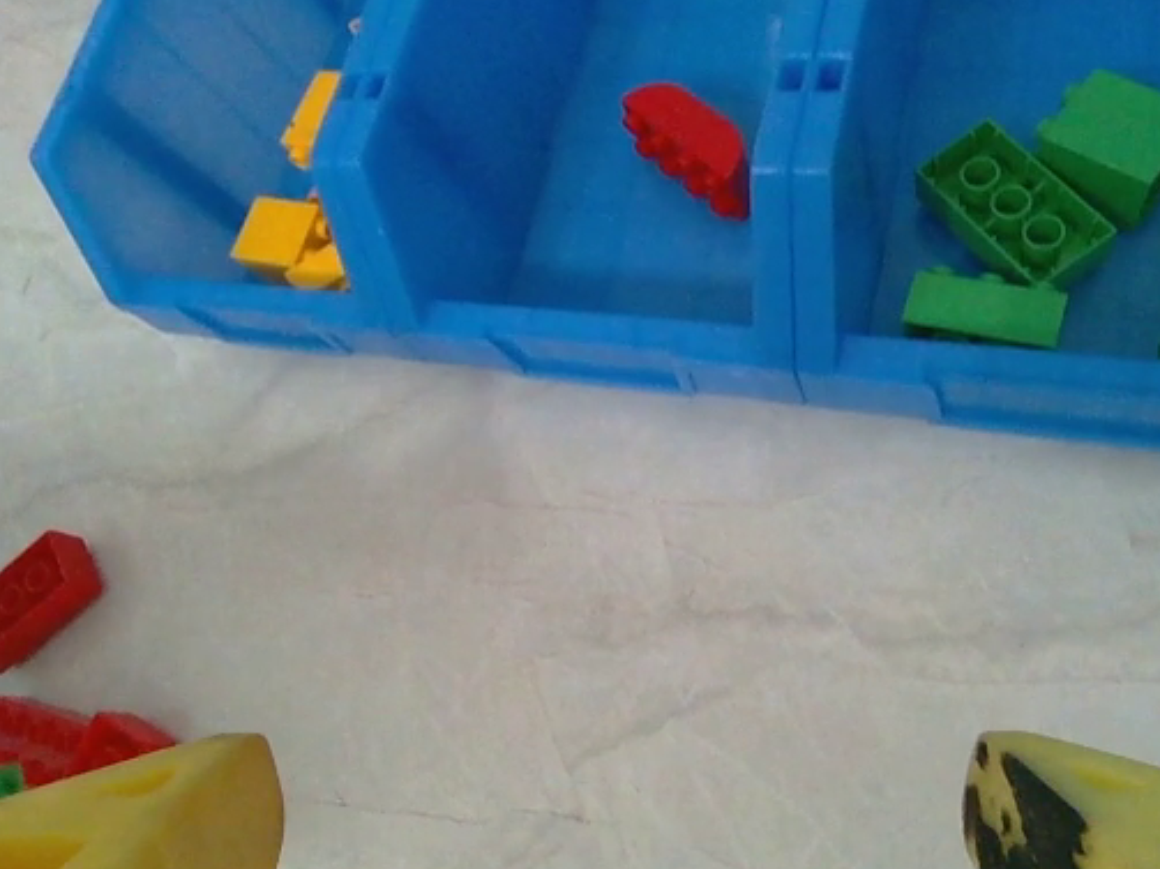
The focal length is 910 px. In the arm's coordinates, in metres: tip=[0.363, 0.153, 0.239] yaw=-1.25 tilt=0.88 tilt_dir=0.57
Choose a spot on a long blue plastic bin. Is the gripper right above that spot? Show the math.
Long blue plastic bin: at (573, 346)
Where the gripper would land: (822, 799)
Gap right in the image ≈ -0.067 m
Gap up in the image ≈ 0.149 m
Image right, in the arm's axes = (cos(yaw), sin(yaw)) = (cos(-1.25), sin(-1.25)) = (0.315, -0.949)
Image up, in the arm's axes = (-sin(yaw), cos(yaw)) = (0.949, 0.315)
Move = gap right × image right + gap up × image up = -0.067 × (0.315, -0.949) + 0.149 × (0.949, 0.315) = (0.120, 0.111) m
New position = tip + move = (0.363, 0.153) + (0.120, 0.111) = (0.483, 0.264) m
Distance to move = √(0.120² + 0.111²) = 0.163 m
Lined up (within 0.02 m)? 0.163 ≥ 0.02, so no
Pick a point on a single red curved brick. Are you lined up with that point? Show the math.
Single red curved brick: at (688, 144)
Where the gripper would land: (822, 799)
Gap right in the image ≈ -0.025 m
Gap up in the image ≈ 0.235 m
Image right, in the arm's axes = (cos(yaw), sin(yaw)) = (cos(-1.25), sin(-1.25)) = (0.315, -0.949)
Image up, in the arm's axes = (-sin(yaw), cos(yaw)) = (0.949, 0.315)
Move = gap right × image right + gap up × image up = -0.025 × (0.315, -0.949) + 0.235 × (0.949, 0.315) = (0.215, 0.098) m
New position = tip + move = (0.363, 0.153) + (0.215, 0.098) = (0.578, 0.251) m
Distance to move = √(0.215² + 0.098²) = 0.236 m
Lined up (within 0.02 m)? 0.236 ≥ 0.02, so no
